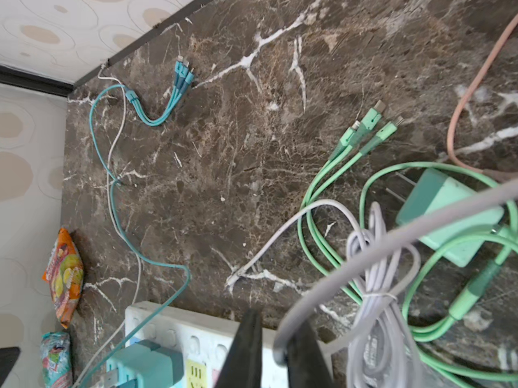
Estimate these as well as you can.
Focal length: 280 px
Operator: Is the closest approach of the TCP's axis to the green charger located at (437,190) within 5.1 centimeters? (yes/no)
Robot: No.
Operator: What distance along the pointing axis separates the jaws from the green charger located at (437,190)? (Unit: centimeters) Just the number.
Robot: 8.0
